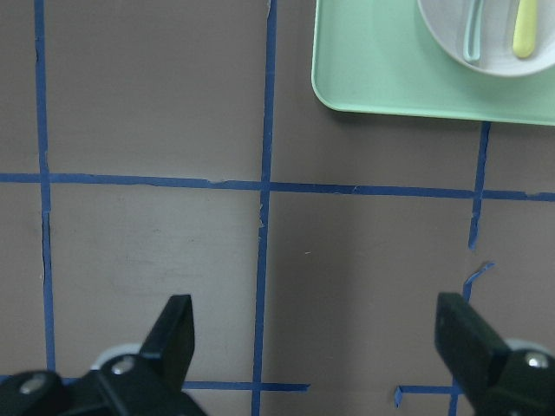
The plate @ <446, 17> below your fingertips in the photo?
No.
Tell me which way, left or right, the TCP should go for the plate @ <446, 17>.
Should be right.
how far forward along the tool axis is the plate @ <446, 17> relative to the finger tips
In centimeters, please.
Close to 31.4 centimeters.
